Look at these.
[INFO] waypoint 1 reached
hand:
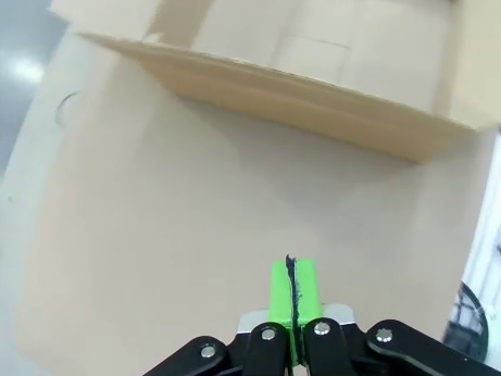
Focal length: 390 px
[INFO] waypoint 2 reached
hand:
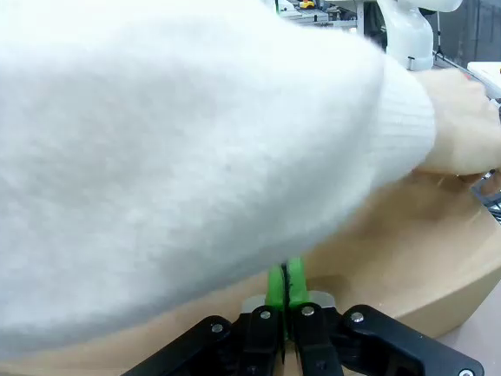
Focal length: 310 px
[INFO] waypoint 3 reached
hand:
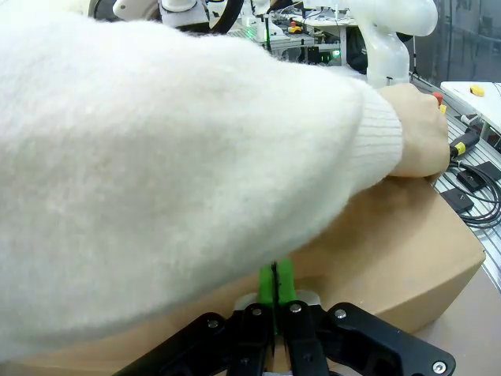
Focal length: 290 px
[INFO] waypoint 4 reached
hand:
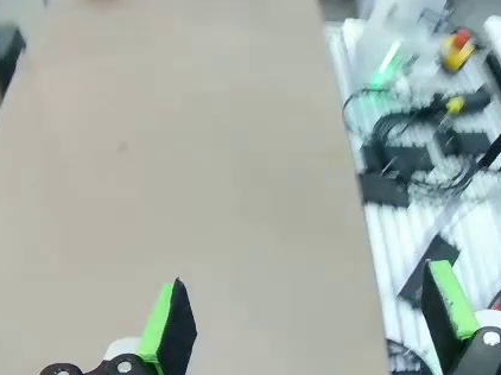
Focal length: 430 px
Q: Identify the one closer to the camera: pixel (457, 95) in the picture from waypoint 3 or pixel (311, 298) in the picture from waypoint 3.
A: pixel (311, 298) in the picture from waypoint 3
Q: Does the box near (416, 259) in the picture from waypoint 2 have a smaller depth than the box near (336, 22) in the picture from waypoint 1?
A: Yep.
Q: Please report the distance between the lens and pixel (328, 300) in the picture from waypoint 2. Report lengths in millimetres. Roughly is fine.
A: 113
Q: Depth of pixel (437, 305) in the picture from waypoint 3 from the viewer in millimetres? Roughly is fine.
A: 174
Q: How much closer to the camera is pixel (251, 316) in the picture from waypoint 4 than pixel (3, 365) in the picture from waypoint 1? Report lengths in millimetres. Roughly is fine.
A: 1024
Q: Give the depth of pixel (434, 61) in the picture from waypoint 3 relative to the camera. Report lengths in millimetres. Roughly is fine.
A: 2710
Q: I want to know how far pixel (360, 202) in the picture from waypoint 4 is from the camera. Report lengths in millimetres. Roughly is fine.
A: 618
